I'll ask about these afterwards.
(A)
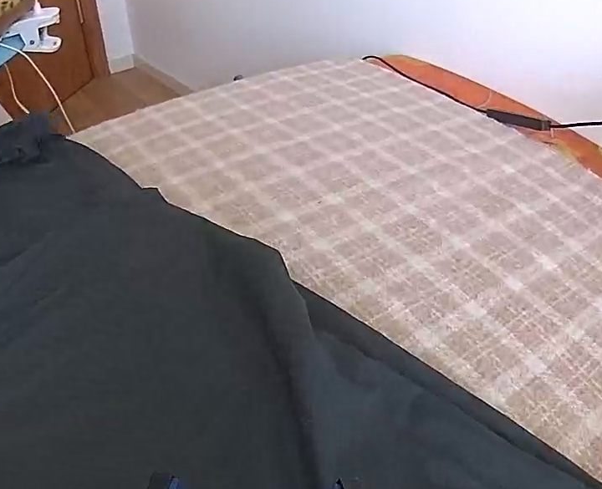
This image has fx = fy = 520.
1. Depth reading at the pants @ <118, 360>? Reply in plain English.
Estimated at 242mm.
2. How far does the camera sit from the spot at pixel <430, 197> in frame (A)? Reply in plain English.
About 380mm.
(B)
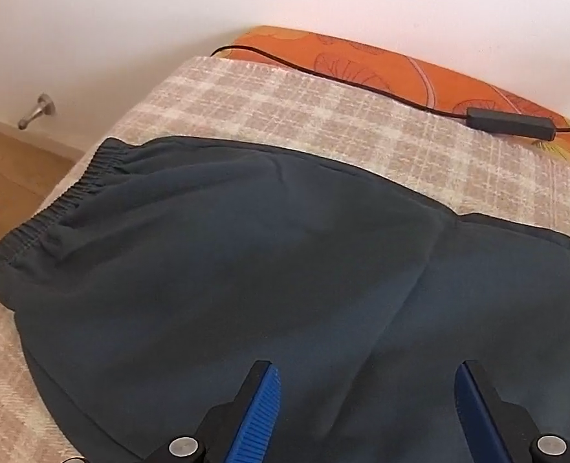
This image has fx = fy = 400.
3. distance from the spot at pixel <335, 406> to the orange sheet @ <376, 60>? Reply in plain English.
It's about 301mm.
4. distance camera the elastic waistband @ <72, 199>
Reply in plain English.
204mm, roughly.
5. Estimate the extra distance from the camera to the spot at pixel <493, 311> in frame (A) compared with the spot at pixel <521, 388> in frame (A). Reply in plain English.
43mm farther.
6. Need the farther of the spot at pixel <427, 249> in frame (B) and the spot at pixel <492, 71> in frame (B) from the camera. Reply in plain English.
That's the spot at pixel <492, 71> in frame (B).
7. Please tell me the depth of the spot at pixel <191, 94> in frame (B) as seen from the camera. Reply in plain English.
Looks like 286mm.
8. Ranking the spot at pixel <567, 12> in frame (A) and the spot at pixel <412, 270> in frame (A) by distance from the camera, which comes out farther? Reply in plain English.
The more distant is the spot at pixel <567, 12> in frame (A).
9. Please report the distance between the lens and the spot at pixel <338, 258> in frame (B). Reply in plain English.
Approximately 178mm.
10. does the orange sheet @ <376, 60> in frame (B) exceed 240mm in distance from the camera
yes
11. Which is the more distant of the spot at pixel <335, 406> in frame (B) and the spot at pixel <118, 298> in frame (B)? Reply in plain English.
Probably the spot at pixel <118, 298> in frame (B).
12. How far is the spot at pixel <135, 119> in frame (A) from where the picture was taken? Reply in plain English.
Roughly 513mm.
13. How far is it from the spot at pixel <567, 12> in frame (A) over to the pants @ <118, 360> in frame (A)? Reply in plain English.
Around 546mm, point to point.
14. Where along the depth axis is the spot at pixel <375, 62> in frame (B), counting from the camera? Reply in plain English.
About 329mm from the camera.
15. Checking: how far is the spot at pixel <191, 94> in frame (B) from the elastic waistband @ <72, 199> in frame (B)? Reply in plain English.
My estimate is 127mm.
